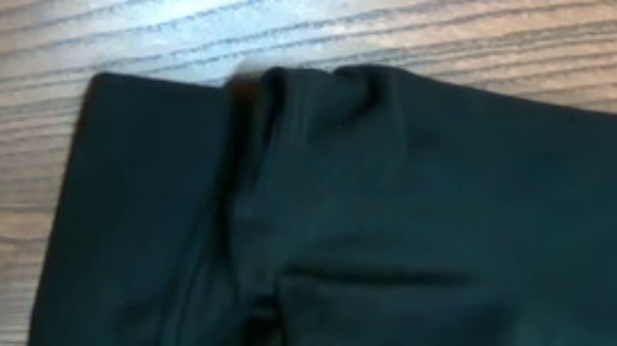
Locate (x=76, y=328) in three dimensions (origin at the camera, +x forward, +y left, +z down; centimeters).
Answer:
(31.0, 9.7, 6.5)

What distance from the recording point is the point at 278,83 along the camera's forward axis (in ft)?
1.041

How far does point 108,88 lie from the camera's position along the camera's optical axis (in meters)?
0.300

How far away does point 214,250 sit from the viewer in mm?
318

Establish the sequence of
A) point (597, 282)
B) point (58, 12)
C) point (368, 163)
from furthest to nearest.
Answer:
1. point (597, 282)
2. point (368, 163)
3. point (58, 12)

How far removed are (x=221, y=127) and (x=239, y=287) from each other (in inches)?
2.73

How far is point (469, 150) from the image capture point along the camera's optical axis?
0.346m

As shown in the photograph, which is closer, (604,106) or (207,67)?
(207,67)

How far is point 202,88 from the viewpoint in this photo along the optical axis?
0.311m

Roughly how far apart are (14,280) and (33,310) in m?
0.015

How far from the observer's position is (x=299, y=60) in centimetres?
32.4

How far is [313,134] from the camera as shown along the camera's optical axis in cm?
32.7

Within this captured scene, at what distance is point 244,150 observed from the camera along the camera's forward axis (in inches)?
12.38

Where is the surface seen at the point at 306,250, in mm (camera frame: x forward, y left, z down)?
(336, 2, 34)

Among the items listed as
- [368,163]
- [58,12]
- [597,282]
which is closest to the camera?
[58,12]

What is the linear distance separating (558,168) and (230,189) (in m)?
0.154

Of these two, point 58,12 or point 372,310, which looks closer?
point 58,12

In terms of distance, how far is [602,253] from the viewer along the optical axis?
36.7 cm

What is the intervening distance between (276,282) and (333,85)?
0.299ft

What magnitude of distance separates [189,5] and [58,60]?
58 millimetres

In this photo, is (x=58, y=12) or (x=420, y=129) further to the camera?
(x=420, y=129)

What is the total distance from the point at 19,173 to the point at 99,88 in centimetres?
4.7

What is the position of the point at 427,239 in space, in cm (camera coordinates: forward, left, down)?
(34.3, -5.3, 3.0)
